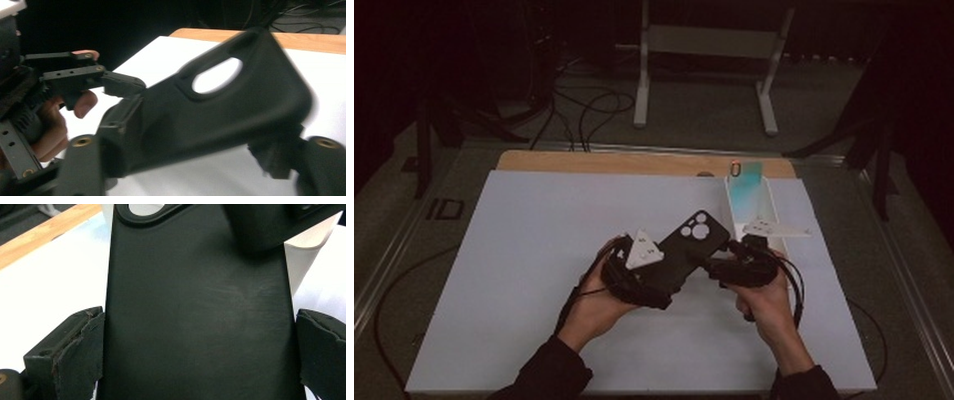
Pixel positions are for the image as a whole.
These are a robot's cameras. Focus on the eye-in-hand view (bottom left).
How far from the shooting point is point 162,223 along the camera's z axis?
100 mm

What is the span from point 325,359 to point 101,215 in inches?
17.00

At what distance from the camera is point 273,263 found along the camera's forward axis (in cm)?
9.2

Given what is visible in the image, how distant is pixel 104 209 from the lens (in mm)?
318

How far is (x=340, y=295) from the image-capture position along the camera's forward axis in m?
0.285

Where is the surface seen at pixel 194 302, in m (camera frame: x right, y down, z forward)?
(0.008, 0.000, 0.087)

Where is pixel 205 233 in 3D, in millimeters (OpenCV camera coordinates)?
(13, -27, 97)

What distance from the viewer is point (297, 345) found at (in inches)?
3.26

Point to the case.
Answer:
[196, 318]

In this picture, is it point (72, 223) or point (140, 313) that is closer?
point (140, 313)

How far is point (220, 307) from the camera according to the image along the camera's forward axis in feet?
0.283

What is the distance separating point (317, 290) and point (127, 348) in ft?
0.934

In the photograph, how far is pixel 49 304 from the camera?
29.7 cm

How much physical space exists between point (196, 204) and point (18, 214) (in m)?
2.011

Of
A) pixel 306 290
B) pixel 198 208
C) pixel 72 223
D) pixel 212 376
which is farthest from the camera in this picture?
pixel 72 223

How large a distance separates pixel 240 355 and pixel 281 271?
0.036 metres

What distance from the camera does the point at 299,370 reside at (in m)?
0.082

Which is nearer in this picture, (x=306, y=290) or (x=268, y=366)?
(x=268, y=366)
